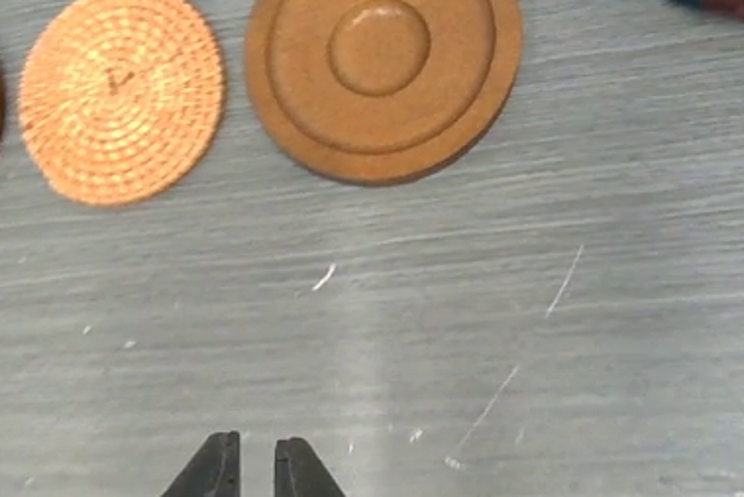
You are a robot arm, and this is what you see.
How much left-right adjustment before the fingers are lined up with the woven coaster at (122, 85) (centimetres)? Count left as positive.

6.1

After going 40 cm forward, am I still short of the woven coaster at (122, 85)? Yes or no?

no

